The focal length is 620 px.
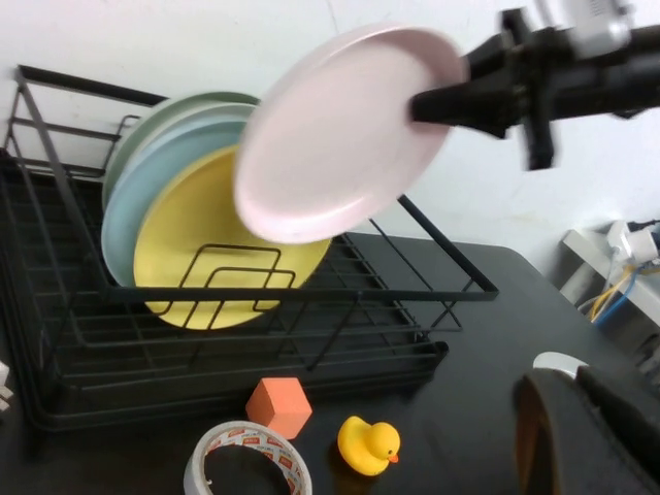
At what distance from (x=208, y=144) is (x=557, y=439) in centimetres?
46.2

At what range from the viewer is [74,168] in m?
0.689

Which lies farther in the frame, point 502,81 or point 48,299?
point 48,299

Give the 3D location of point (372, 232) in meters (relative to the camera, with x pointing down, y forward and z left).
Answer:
(-0.039, 1.022, -0.076)

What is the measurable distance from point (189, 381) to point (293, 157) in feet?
0.722

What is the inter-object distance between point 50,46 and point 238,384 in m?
0.363

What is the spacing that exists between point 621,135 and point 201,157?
0.999 metres

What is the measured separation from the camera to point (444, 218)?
109.6 cm

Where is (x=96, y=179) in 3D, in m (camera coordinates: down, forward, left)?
(-0.086, 0.710, 0.261)

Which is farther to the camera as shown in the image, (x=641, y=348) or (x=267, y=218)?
(x=641, y=348)

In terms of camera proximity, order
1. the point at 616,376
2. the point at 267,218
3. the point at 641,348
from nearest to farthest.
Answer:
the point at 267,218 → the point at 616,376 → the point at 641,348

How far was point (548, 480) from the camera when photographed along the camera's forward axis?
94 millimetres

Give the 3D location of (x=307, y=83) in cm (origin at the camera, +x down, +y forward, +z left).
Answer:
(-11.5, 41.5, 1.3)

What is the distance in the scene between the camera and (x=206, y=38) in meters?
0.665

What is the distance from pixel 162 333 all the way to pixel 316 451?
0.573 feet

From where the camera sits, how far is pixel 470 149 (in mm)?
1004

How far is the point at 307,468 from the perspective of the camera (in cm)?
53.0

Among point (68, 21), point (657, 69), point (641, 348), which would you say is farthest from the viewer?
point (641, 348)

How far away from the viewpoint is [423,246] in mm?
1073

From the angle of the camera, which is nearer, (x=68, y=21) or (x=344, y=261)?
(x=68, y=21)

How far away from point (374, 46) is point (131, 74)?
332 mm

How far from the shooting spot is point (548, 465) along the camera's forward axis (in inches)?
3.71

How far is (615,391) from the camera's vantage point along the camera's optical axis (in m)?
0.099
